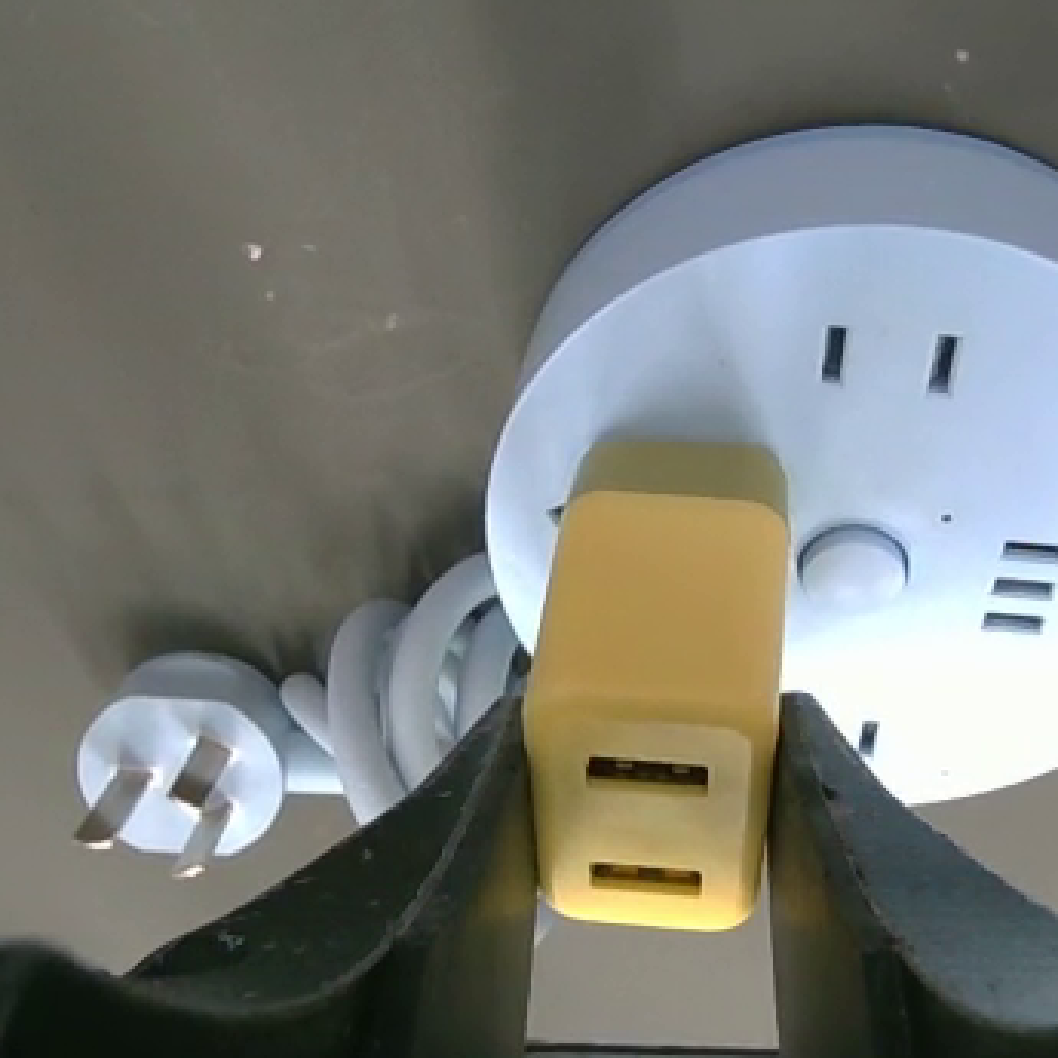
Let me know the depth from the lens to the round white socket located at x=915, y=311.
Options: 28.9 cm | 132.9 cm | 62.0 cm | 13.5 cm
13.5 cm
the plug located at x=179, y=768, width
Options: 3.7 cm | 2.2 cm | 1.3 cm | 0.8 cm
3.7 cm
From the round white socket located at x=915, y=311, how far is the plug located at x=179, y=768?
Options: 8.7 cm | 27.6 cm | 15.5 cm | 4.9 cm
15.5 cm
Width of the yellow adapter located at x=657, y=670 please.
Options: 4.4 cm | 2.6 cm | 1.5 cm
2.6 cm
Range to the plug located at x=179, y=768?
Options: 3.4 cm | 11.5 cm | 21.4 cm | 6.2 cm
21.4 cm
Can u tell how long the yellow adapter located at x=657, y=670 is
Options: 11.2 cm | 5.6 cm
5.6 cm
